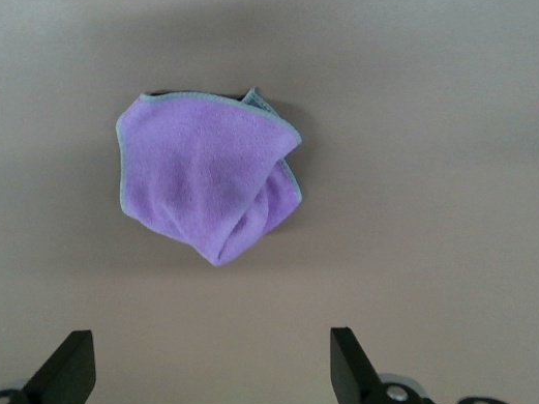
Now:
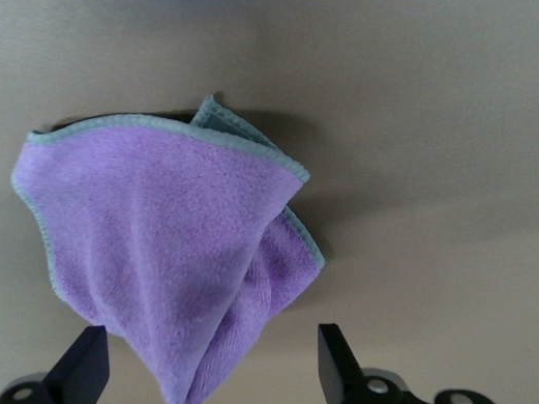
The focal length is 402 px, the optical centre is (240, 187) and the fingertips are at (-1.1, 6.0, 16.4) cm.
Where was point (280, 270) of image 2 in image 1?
[275, 199]
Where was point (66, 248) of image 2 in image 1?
[136, 174]
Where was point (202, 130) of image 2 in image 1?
[247, 105]
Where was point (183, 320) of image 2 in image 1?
[224, 207]
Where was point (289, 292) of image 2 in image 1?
[278, 215]
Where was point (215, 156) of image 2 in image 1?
[254, 120]
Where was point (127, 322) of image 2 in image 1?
[182, 216]
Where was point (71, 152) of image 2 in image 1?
[162, 110]
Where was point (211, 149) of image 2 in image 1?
[252, 116]
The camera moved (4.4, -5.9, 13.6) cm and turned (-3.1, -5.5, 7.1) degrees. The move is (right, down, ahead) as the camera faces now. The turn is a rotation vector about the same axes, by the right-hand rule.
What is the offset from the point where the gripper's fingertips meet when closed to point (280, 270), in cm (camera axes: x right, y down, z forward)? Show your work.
In image 1: (275, 199)
Lens distortion: small
Without the rotation = (275, 199) rotated by (3.1, 5.5, -7.1) degrees = (314, 170)
Disparity in y = 170 - 270 = -100 px
Pixels from centre = 170 - 187 = -17 px
Depth = (focal length * move down - pixels from centre * move ahead) / disparity = (402 * (-5.9) - (-17) * 13.6) / (-100) = (-2371.8 - (-231.2)) / (-100) = -2140.6 / (-100) = 21.4 cm
Right of the camera = (x - centre x) * depth / focal length = (280 - 240) * 21.4 / 402 = 2.1 cm
Down from the camera = (y - centre y) * depth / focal length = (270 - 187) * 21.4 / 402 = 4.4 cm
Offset = (right, down, depth) - fingertips = (2.1, 4.4, 21.4) - (-1.1, 6.0, 16.4) = (3.2, -1.6, 5.0) cm
Between the fingers? no
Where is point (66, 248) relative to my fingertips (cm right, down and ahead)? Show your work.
In image 1: (136, 174)
Lens distortion: small
Without the rotation = (136, 174) rotated by (3.1, 5.5, -7.1) degrees = (174, 163)
Disparity in x = 174 - 66 = 108 px
Pixels from centre = 174 - 240 = -66 px
Depth = (focal length * move right - pixels from centre * move ahead) / disparity = (402 * 4.4 - (-66) * 13.6) / 108 = (1768.8 - (-897.6)) / 108 = 2666.4 / 108 = 24.7 cm
Right of the camera = (x - centre x) * depth / focal length = (66 - 240) * 24.7 / 402 = -10.7 cm
Down from the camera = (y - centre y) * depth / focal length = (248 - 187) * 24.7 / 402 = 3.7 cm
Offset = (right, down, depth) - fingertips = (-10.7, 3.7, 24.7) - (-1.1, 6.0, 16.4) = (-9.6, -2.3, 8.3) cm
Between the fingers? no
